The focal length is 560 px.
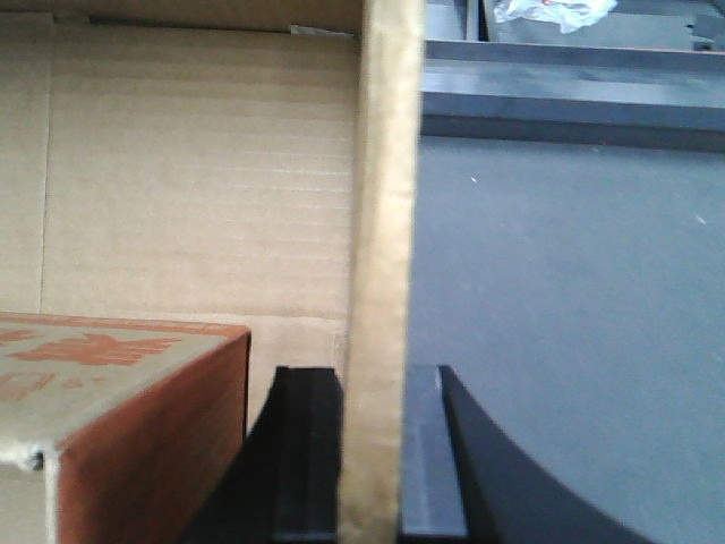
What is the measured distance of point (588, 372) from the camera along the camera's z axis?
0.55 m

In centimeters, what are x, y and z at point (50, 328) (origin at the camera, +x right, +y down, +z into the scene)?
(-11.9, 2.8, 21.8)

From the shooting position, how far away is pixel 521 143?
0.73 metres

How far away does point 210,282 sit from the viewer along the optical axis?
0.851 ft

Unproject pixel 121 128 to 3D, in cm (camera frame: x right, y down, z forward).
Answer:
(-11.0, -5.8, 26.1)

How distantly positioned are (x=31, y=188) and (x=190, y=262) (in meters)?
0.08

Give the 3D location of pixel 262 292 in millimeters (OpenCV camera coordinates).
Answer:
(-46, 18, 260)

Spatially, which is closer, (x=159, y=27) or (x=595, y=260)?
(x=159, y=27)

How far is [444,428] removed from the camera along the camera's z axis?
0.286 ft

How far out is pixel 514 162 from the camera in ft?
2.36

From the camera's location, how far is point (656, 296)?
60.5cm

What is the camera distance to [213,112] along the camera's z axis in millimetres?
260

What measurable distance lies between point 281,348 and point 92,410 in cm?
14.3

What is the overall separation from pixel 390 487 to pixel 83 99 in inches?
9.99

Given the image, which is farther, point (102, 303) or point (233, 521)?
point (102, 303)

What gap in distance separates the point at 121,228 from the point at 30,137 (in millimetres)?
61

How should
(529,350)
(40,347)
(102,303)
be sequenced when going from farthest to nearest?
(529,350)
(102,303)
(40,347)

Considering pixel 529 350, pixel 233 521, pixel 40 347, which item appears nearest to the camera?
pixel 233 521

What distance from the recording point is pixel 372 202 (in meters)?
0.07

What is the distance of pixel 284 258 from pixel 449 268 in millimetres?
392

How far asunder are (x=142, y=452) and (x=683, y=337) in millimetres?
581

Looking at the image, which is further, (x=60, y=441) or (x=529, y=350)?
(x=529, y=350)

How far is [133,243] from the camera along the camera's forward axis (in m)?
0.26
